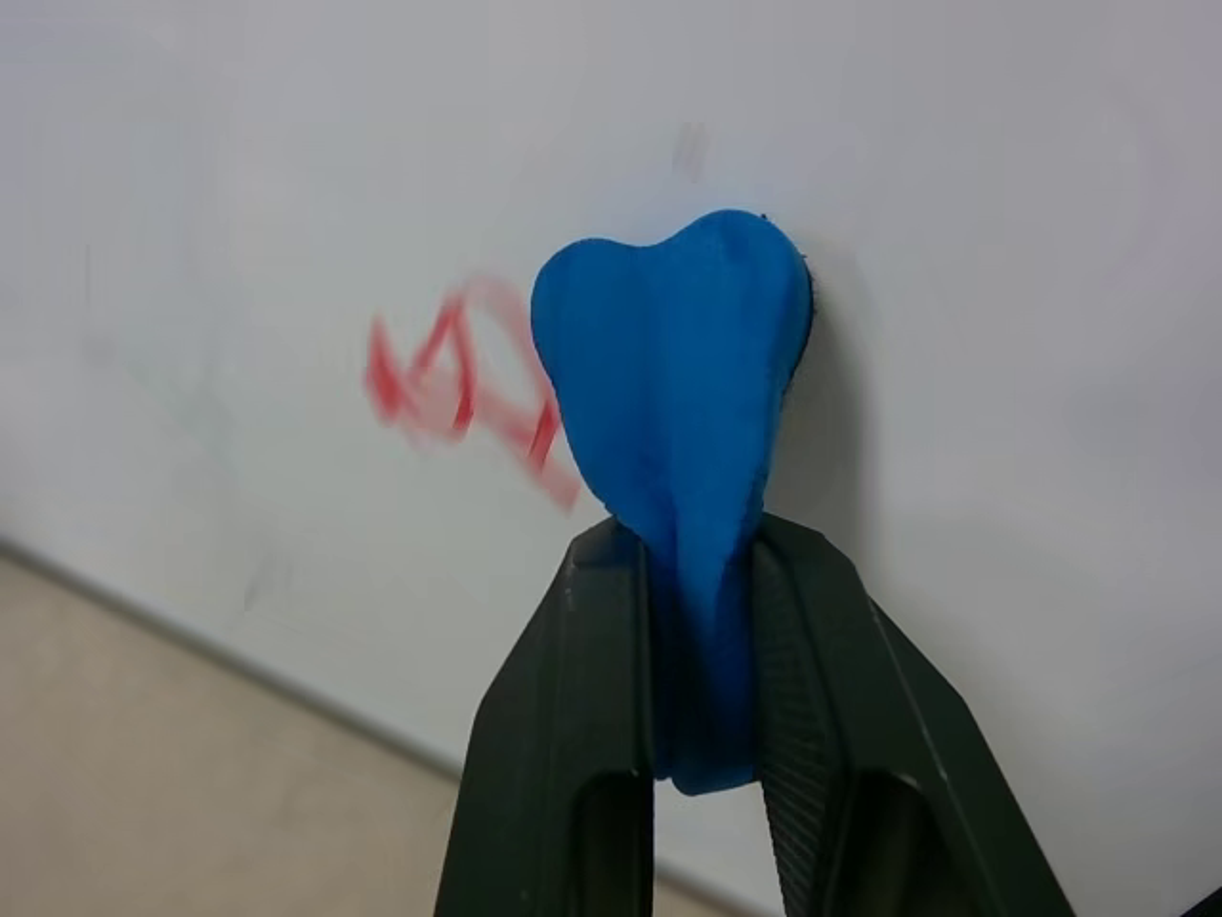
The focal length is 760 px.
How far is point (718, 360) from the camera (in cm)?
9.0
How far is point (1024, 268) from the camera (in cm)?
9.1
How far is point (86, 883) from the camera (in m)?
0.169
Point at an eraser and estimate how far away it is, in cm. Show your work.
Pixel: (673, 381)
Opposite edges: (658, 243), (753, 694)
Size in pixels = sqrt((753 - 658)^2 + (694 - 243)^2) = 461 px
Real size: about 5.5 cm
Depth = focal length * real size / size in pixels = 760 * 5.5 / 461 = 9.1 cm
